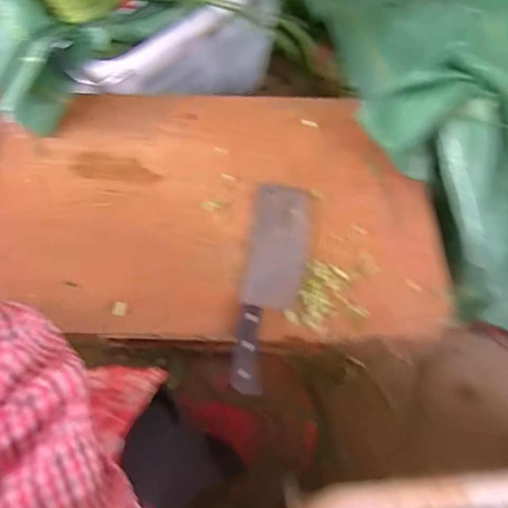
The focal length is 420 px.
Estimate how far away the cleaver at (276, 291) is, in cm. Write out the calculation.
Endpoints: (286, 185), (253, 396)
Real size ≈ 26.9 cm
Size in the image = sqrt((286 - 253)^2 + (396 - 185)^2) = 214 px
Distance = focal length * real size / size in the image = 420 * 26.9 / 214 = 52.8 cm
